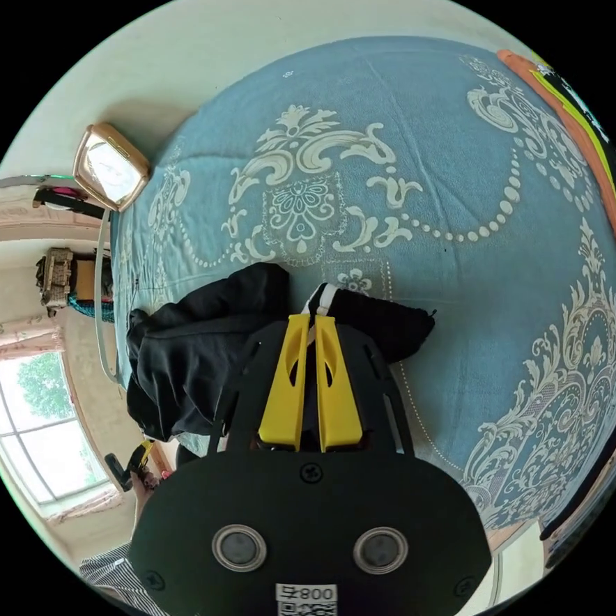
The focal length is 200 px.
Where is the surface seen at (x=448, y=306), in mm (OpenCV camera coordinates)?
(119, -3, 141)

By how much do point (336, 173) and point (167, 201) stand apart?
397mm

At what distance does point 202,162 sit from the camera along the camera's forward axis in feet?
0.928

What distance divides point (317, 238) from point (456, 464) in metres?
0.286

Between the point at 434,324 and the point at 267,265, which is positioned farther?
the point at 267,265

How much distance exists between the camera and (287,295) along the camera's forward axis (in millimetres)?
212

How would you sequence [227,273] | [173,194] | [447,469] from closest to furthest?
[447,469], [227,273], [173,194]

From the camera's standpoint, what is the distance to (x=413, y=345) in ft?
0.474

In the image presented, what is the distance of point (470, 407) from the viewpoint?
12.7 cm

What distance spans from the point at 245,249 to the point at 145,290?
367 mm

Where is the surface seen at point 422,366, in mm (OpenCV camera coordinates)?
(102, 51, 150)

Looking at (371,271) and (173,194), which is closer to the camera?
(371,271)

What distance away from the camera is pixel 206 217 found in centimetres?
27.4

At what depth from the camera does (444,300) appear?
0.143 meters

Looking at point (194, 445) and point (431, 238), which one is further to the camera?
point (194, 445)

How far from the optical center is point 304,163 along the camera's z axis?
0.197 metres

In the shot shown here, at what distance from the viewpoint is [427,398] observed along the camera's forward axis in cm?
14.7

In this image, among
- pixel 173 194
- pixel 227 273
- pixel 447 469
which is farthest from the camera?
pixel 173 194

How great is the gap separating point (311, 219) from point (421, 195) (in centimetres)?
11.3

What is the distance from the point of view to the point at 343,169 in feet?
0.587

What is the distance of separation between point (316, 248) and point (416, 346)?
132 mm

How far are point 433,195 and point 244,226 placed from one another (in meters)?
0.218

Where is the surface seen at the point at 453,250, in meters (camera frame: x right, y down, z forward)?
(0.125, -0.052, 0.138)
